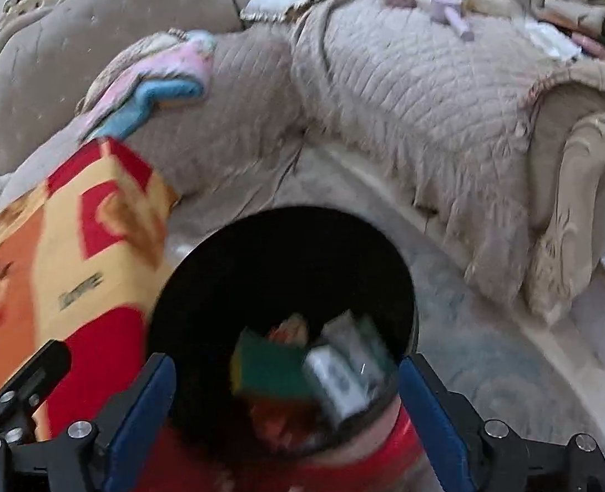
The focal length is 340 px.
Camera distance of the quilted sofa cover @ (418, 96)?
Approximately 606 millimeters.
whether the spot at (426, 189) is farther from the viewer than the bin @ (285, 296)
Answer yes or no.
Yes.
Range to the spot at (89, 63)?
Approximately 1162 millimeters.
